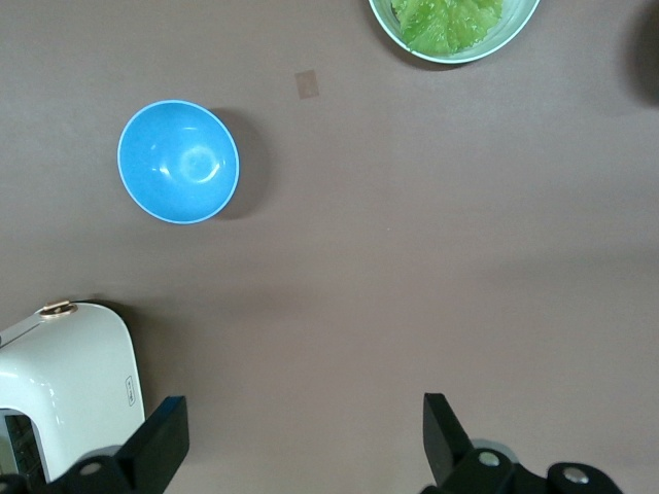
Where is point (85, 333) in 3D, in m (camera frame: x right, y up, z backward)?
(-0.289, -0.097, -0.464)

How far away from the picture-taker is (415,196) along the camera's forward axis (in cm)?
49.9

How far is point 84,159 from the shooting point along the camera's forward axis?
1.608 feet

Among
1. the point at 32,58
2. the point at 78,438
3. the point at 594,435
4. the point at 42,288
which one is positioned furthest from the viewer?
the point at 594,435

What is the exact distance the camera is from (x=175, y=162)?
0.484m

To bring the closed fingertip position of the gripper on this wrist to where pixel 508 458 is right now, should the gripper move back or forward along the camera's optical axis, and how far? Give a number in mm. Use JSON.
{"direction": "back", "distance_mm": 59}

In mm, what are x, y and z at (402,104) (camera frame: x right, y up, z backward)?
(82, 175, -473)

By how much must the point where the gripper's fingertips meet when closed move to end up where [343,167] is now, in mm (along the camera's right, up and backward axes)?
(23, 166, -327)

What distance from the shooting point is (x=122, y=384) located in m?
0.500

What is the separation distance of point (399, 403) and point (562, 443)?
255 mm

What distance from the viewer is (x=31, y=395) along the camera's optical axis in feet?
1.273

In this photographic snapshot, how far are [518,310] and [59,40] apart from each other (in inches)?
25.86

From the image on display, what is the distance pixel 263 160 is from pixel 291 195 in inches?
2.17

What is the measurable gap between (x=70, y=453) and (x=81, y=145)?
0.351m

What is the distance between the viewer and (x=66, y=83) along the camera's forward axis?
468 mm

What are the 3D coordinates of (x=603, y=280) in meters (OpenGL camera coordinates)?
(0.360, -0.039, -0.526)

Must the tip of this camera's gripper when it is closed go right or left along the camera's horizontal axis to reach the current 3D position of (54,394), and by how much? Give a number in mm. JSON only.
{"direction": "left", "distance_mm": 270}

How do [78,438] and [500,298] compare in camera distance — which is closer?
[78,438]

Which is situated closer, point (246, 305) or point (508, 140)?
point (508, 140)

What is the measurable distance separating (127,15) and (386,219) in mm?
384

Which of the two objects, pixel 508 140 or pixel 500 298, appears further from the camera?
pixel 500 298

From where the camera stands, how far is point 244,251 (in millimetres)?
518

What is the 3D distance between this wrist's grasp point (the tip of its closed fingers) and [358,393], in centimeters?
42.9

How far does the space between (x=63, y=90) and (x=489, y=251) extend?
1.837 feet

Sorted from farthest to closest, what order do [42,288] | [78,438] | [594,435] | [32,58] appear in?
[594,435] > [42,288] > [32,58] > [78,438]

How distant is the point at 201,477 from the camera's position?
60.3 centimetres

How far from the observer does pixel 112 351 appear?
0.488 m
